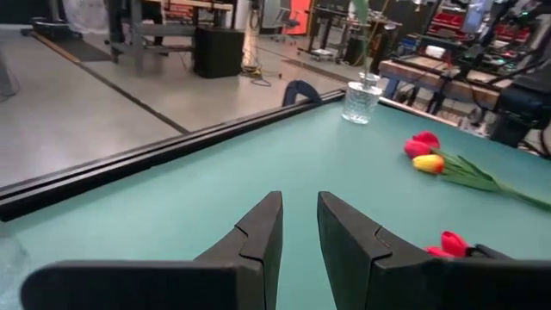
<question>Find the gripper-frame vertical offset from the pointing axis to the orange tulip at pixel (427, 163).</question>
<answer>down 10.8cm</answer>
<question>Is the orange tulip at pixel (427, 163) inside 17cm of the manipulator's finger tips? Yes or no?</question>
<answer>no</answer>
